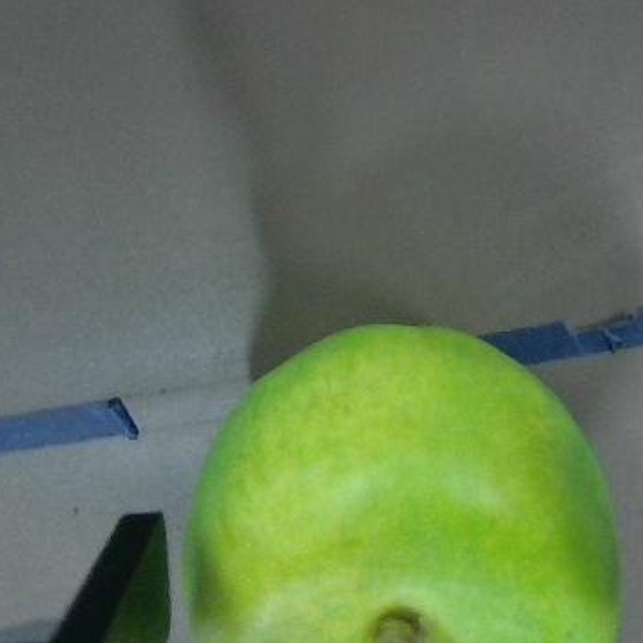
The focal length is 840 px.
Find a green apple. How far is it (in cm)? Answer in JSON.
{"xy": [401, 500], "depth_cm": 13.2}
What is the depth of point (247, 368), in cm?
19.2
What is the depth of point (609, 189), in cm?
17.5
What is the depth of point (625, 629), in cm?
21.9
